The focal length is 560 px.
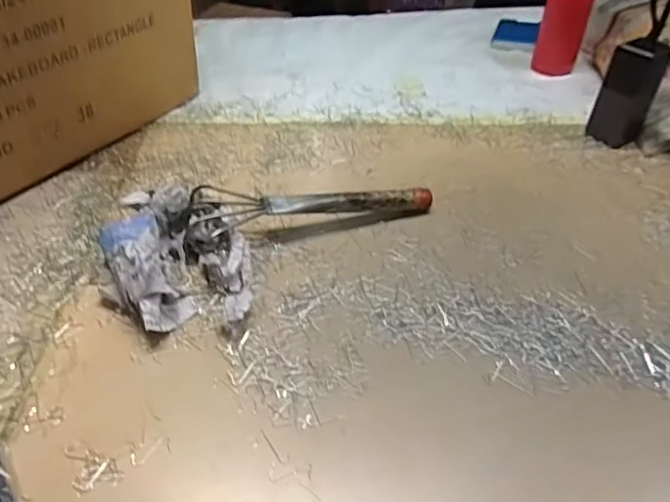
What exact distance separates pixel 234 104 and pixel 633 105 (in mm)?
564

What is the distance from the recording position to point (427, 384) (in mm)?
507

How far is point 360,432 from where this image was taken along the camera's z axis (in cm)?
46.9

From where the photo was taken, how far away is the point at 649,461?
0.469 metres

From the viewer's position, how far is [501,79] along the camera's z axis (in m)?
0.956

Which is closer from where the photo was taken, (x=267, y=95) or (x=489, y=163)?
(x=489, y=163)

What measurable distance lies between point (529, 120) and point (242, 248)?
19.79 inches

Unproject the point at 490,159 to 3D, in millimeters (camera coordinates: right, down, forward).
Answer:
(207, -122, 793)

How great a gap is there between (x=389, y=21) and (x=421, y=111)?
14.15 inches

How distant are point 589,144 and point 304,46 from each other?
54.0 cm

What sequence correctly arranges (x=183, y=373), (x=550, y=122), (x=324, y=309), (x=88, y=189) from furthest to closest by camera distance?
(x=550, y=122) → (x=88, y=189) → (x=324, y=309) → (x=183, y=373)

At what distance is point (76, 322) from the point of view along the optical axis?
0.552m

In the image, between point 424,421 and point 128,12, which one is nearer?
point 424,421

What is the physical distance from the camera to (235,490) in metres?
0.428

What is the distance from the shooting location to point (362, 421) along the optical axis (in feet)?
1.564

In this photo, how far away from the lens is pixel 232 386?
498 millimetres

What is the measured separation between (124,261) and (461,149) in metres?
0.488

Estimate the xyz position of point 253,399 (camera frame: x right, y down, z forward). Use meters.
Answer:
(-0.075, 0.134, 0.490)

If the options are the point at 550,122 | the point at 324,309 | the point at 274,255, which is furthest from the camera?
the point at 550,122

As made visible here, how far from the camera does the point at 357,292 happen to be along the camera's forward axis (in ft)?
1.950

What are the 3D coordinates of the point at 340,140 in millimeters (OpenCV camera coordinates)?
(4, -159, 828)

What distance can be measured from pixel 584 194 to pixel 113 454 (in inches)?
24.11

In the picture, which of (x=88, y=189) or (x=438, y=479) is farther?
(x=88, y=189)
